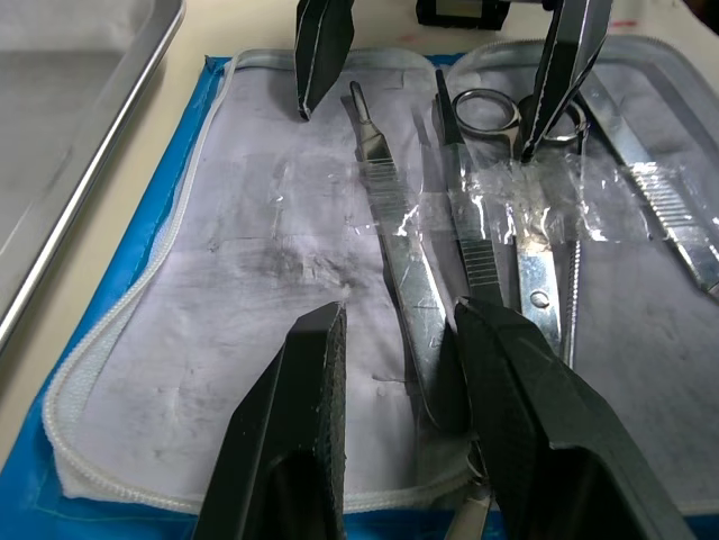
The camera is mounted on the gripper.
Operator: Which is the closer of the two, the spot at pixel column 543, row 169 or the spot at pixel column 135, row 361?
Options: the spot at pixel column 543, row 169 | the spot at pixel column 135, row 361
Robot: the spot at pixel column 135, row 361
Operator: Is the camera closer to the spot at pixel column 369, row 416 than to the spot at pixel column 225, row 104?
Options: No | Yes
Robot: Yes
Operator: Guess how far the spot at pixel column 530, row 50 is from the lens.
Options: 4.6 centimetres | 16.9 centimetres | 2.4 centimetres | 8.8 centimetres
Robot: 16.9 centimetres
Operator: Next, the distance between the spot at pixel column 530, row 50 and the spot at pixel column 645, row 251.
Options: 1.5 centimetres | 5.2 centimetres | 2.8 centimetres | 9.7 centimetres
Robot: 9.7 centimetres
